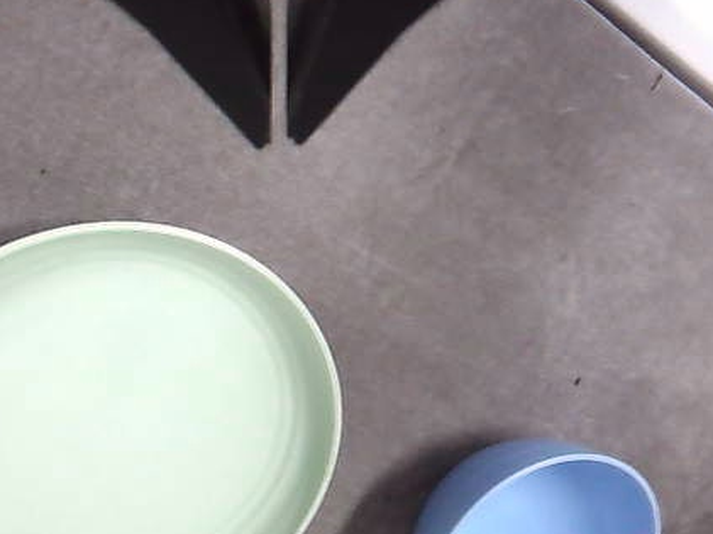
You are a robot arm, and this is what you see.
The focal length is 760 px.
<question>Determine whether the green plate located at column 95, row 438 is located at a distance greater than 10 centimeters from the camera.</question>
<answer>yes</answer>
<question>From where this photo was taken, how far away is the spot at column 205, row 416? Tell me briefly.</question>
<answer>Approximately 34.4 centimeters.</answer>
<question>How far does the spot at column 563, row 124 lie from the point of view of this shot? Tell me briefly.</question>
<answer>Close to 37.8 centimeters.</answer>
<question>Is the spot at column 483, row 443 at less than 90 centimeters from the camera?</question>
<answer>yes</answer>
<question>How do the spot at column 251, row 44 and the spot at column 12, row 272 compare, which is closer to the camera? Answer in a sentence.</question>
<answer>The closer one is the spot at column 251, row 44.</answer>
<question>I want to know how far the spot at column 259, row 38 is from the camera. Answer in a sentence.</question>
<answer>The spot at column 259, row 38 sits about 10.3 centimeters away.</answer>
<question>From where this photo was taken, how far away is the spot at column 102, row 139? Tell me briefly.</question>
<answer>Depth: 29.7 centimeters.</answer>
